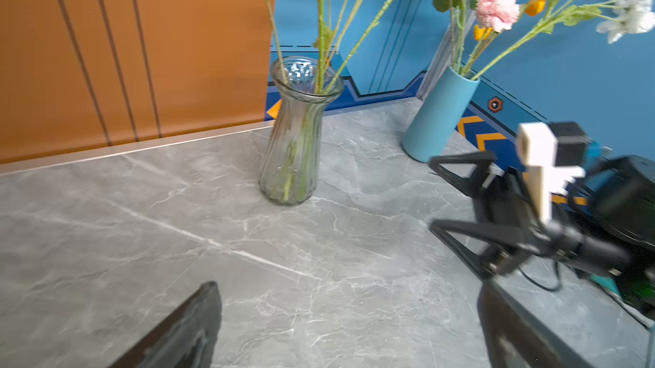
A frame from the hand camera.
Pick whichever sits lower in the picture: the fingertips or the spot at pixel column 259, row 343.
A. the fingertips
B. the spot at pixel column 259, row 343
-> B. the spot at pixel column 259, row 343
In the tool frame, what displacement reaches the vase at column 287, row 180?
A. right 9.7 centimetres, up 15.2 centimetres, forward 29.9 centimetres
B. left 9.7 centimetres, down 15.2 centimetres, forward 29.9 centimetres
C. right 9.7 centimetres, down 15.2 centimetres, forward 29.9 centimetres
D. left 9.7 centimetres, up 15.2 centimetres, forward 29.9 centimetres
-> B. left 9.7 centimetres, down 15.2 centimetres, forward 29.9 centimetres
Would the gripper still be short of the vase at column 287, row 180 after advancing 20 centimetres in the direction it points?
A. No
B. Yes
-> B. Yes
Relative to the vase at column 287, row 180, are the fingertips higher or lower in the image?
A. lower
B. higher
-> A. lower
